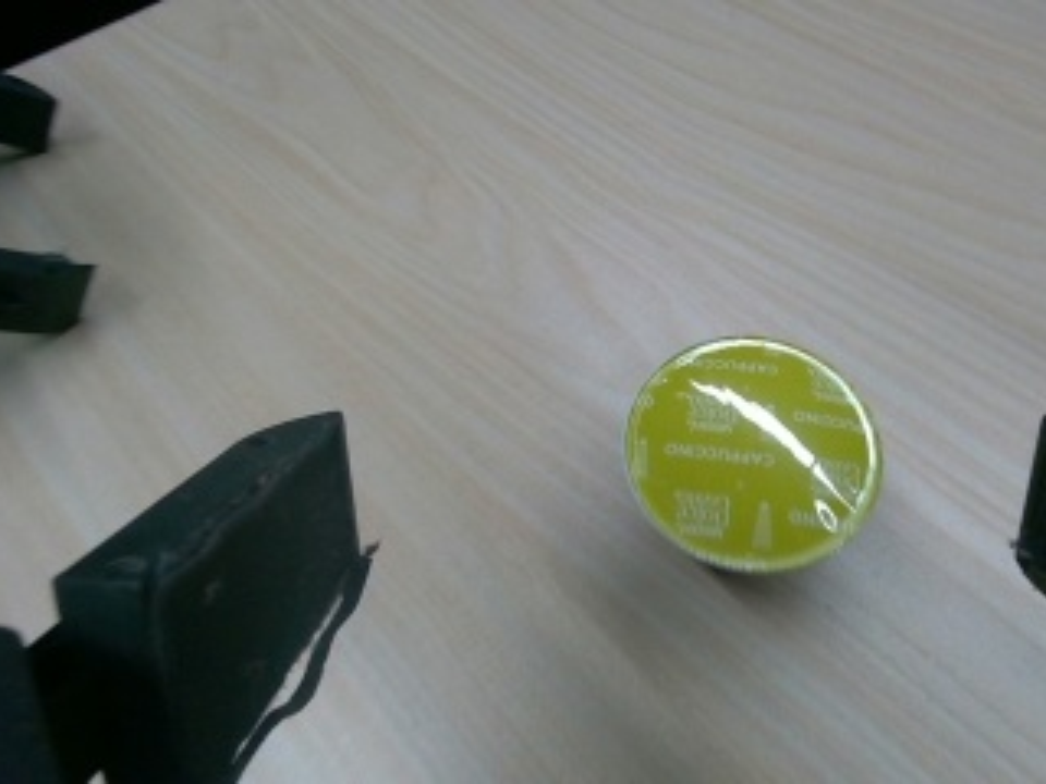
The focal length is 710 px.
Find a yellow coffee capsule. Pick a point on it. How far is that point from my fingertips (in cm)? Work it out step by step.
Where the fingertips would meet: pixel (676, 432), depth ≈ 11.2 cm
Yellow coffee capsule: pixel (753, 442), depth ≈ 13.9 cm
Forward = object depth - fingertip depth = 13.9 - 11.2 = 2.7 cm
Right of the fingertips ≈ 1.7 cm
Down from the fingertips ≈ 0.3 cm
Straight-line distance = sqrt(forward^2 + right^2 + down^2) = sqrt(2.7^2 + 1.7^2 + 0.3^2) = 3.2 cm
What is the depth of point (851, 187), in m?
0.237
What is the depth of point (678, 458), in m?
0.140
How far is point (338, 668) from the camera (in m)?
0.160
